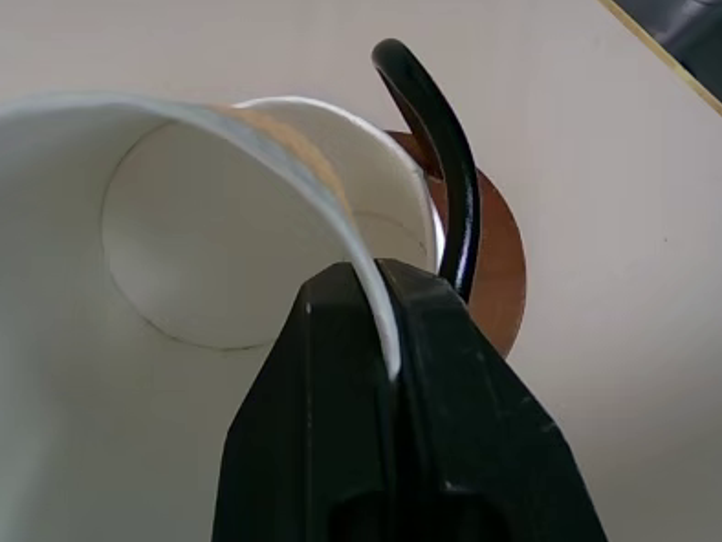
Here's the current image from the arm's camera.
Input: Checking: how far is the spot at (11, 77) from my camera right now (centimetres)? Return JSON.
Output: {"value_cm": 29.9}
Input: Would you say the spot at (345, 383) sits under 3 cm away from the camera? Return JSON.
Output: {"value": false}
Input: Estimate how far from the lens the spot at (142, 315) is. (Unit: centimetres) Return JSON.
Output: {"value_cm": 15.0}
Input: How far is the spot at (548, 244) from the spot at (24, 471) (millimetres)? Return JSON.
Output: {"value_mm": 194}
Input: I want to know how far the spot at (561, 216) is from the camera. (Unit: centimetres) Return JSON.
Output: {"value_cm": 25.4}
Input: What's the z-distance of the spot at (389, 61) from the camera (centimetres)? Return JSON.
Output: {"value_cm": 13.8}
